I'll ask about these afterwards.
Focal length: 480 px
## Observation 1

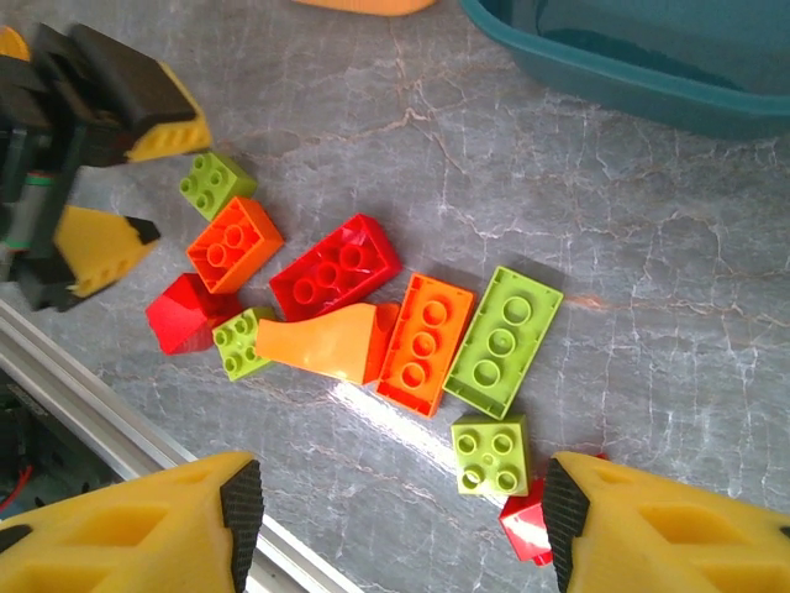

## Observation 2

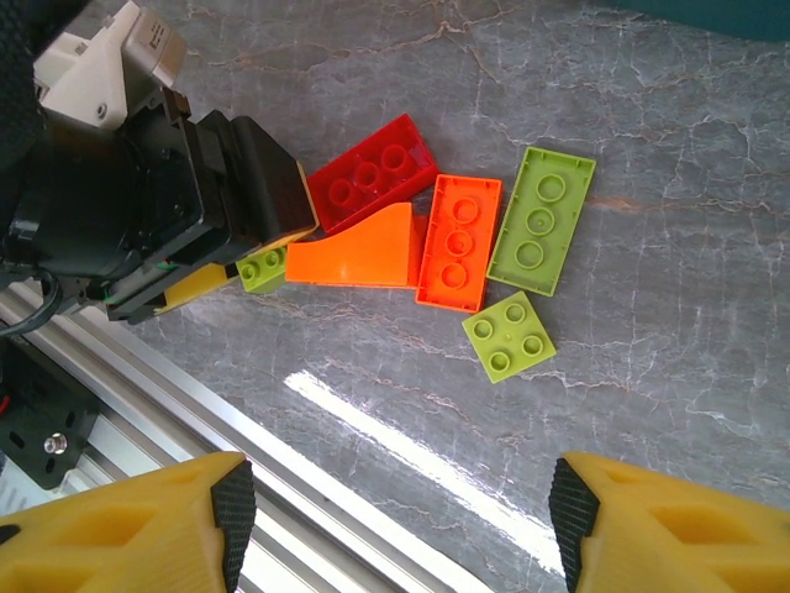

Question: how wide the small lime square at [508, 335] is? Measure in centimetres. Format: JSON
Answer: {"answer_cm": 3.1}

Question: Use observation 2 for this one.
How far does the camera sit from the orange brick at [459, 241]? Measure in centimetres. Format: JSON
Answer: {"answer_cm": 23.4}

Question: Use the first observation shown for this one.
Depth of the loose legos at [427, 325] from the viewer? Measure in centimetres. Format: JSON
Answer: {"answer_cm": 23.1}

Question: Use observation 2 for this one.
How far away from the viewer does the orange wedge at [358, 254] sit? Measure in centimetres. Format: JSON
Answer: {"answer_cm": 22.8}

